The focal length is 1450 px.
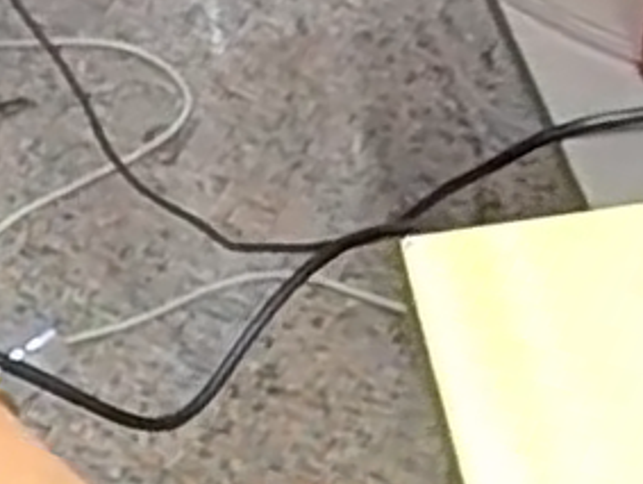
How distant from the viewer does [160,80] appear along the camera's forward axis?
4.689 feet

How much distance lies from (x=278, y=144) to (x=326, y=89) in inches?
3.92

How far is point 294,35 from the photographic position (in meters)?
1.492

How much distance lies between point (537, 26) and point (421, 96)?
28.25 inches

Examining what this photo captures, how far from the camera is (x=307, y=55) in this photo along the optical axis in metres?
1.465

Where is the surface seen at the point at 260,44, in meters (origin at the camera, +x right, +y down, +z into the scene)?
(-0.062, -0.200, 1.468)

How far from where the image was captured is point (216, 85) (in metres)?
1.429

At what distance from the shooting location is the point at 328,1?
151.2 cm

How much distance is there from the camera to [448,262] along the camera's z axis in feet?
1.253

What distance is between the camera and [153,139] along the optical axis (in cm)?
138.9

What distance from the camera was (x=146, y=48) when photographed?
4.769 ft

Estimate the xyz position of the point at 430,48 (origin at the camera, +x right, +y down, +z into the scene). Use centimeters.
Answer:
(11.0, -19.5, 145.3)

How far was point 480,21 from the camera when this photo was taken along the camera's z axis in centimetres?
144.9

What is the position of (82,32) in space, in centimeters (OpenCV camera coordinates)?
(-23.9, -21.0, 146.4)
